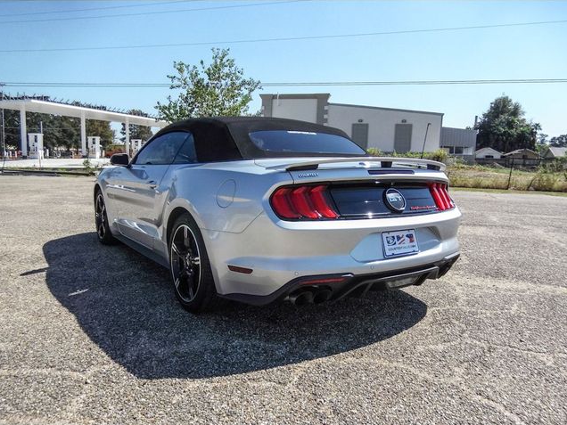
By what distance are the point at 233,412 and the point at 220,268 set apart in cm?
96

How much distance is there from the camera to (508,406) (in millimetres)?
2034

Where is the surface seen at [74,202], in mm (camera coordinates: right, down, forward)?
(-4780, -225, 9524)

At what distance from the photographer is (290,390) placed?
214 centimetres

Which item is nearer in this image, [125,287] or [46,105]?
[125,287]

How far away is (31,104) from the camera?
33.2 m

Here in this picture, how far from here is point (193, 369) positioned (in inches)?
91.5

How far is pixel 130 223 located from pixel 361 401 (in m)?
3.07

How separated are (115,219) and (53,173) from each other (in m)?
20.4

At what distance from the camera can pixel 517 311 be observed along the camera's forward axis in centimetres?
333

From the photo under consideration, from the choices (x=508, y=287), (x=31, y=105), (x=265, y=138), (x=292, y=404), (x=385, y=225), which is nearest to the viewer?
(x=292, y=404)

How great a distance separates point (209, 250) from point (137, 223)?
5.38ft

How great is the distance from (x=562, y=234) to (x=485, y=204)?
5.02 meters

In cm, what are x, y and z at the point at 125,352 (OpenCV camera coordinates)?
(-95, 84, 250)

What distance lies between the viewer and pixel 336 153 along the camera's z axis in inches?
142

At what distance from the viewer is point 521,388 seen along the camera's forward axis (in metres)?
2.19

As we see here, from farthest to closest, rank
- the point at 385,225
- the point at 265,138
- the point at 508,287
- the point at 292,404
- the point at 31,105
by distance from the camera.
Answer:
the point at 31,105, the point at 508,287, the point at 265,138, the point at 385,225, the point at 292,404

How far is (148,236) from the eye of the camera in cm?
383

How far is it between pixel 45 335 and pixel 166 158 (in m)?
1.79

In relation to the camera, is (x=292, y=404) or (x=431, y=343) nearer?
(x=292, y=404)

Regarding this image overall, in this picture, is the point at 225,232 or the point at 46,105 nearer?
the point at 225,232

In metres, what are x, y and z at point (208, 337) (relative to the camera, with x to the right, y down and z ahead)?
(-0.49, 0.81, 2.71)

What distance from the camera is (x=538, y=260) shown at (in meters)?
5.00
